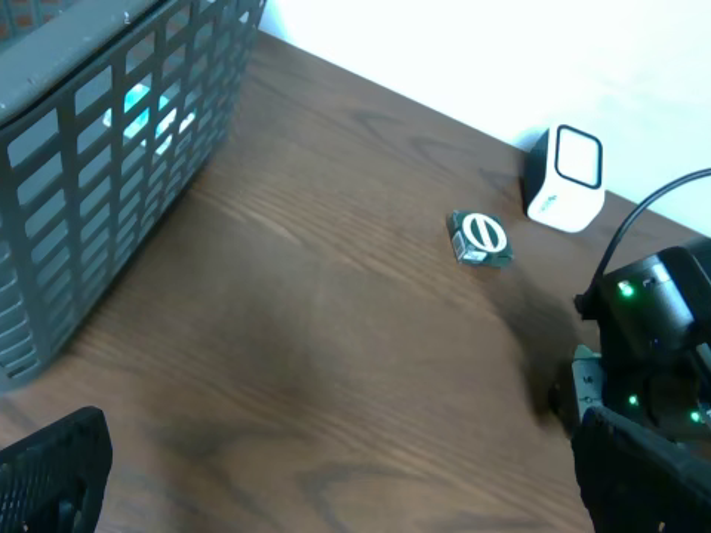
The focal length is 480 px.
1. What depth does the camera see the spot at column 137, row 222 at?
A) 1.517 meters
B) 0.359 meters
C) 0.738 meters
B)
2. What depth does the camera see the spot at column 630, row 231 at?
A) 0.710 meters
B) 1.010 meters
A)
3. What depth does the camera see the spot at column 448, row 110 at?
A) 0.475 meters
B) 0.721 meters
B)
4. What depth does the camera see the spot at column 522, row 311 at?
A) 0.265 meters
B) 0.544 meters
B)
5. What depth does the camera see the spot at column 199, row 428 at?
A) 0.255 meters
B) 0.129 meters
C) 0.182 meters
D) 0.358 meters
D)
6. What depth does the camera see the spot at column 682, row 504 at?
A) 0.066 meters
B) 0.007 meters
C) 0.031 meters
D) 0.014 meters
A)
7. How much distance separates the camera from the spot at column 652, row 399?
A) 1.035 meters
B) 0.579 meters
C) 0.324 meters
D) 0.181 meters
C)
